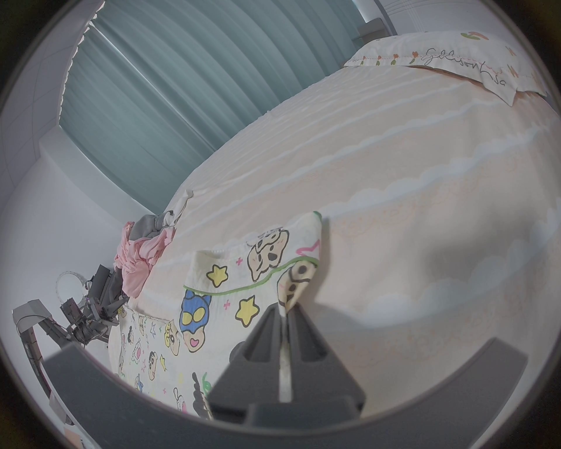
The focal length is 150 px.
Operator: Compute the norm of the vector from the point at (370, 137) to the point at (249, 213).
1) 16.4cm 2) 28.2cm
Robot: 1
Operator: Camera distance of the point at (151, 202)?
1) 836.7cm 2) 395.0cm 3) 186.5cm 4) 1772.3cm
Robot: 3
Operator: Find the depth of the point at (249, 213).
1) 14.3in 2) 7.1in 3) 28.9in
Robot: 2
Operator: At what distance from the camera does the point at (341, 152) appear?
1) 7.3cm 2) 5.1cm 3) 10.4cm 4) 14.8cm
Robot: 4
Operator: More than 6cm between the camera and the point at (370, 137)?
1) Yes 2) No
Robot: 1
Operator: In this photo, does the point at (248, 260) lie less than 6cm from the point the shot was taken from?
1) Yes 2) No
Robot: 2
